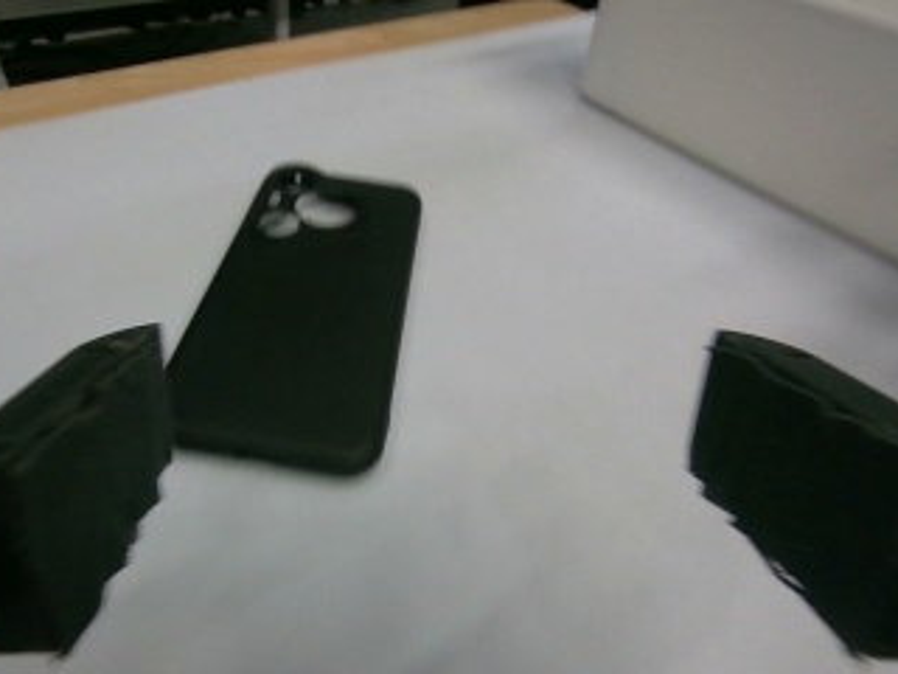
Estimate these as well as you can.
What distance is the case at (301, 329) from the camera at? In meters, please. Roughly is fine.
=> 0.22 meters
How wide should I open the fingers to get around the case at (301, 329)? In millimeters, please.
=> 77 millimeters
